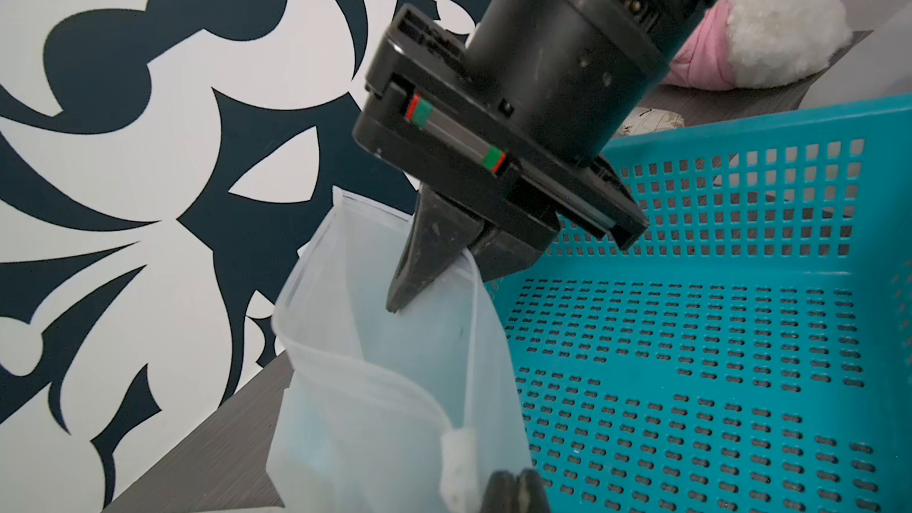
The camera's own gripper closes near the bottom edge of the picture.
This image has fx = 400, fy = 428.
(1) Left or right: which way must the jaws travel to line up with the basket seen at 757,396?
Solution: That's right.
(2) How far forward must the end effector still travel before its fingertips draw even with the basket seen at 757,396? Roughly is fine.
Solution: That'd be 5 inches.
